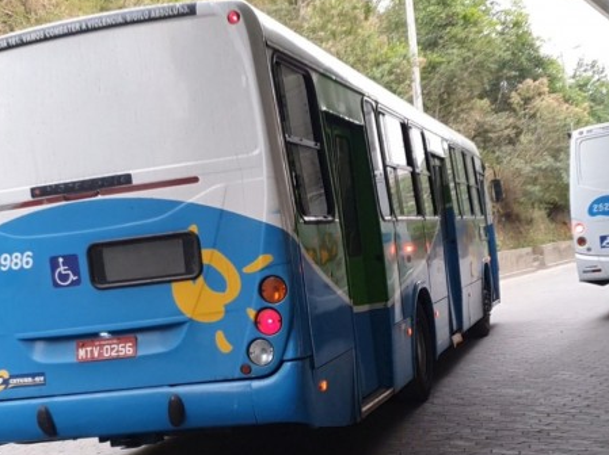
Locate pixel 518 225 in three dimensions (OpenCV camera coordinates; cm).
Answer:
(844, -8, 4119)

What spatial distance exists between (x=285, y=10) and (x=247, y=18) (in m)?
24.8

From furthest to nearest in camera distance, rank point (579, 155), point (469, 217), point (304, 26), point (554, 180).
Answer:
1. point (554, 180)
2. point (304, 26)
3. point (579, 155)
4. point (469, 217)

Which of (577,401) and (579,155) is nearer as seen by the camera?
(577,401)

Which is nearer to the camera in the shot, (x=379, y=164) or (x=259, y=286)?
(x=259, y=286)

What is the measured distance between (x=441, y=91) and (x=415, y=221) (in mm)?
30029

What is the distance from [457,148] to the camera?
13841mm

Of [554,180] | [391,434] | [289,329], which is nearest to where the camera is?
[289,329]

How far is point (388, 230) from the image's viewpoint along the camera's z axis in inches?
329

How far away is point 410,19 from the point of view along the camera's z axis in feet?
108

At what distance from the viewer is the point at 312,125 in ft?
22.9

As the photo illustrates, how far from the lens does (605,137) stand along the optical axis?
16.9 metres

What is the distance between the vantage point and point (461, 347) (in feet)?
46.8

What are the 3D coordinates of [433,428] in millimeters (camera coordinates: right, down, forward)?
(1062, 1660, 8591)

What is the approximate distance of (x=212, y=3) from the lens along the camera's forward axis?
20.5ft

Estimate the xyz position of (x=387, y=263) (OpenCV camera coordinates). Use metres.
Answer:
(0.64, 0.28, 8.12)

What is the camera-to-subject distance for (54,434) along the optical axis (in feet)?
20.7

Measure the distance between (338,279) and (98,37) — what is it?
7.10 ft

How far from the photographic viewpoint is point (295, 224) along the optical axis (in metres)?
6.17

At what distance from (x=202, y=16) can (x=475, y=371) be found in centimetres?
670

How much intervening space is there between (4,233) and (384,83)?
27.2 m

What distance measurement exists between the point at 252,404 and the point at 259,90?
1822 millimetres
